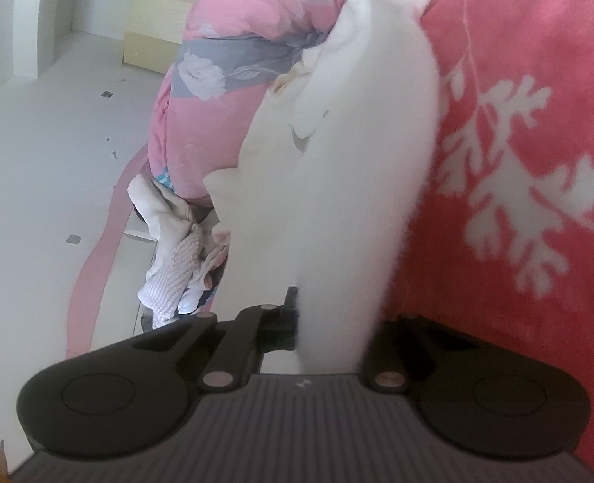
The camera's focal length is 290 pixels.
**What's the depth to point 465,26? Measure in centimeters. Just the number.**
13.4

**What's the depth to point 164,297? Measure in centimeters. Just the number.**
72.2

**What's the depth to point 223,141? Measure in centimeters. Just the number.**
56.0

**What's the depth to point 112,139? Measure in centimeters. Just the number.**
162.4

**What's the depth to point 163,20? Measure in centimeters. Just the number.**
161.8

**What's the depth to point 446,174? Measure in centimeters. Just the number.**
12.6

